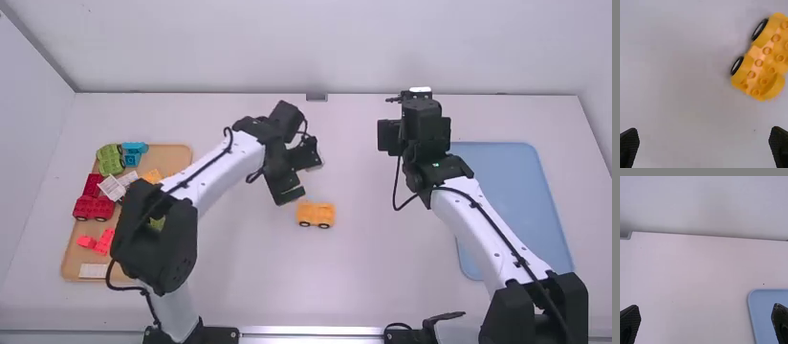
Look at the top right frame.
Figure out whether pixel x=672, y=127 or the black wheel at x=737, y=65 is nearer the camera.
The black wheel at x=737, y=65.
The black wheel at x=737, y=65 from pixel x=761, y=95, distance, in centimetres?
4.7 centimetres.
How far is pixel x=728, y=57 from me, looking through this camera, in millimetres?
180 millimetres.
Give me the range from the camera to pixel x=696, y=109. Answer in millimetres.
203 millimetres.
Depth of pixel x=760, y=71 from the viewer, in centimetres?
15.9 centimetres.
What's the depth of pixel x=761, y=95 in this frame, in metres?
0.164 metres.
